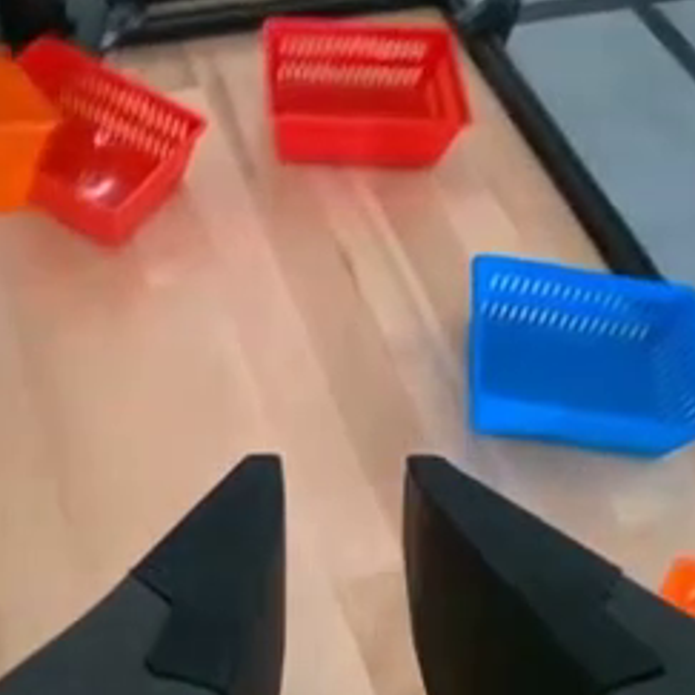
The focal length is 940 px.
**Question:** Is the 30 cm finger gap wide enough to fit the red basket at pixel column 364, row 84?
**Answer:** Yep.

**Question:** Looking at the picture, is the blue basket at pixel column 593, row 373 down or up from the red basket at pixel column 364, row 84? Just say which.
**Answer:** down

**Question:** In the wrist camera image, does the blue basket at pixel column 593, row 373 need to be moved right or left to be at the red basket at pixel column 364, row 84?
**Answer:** left

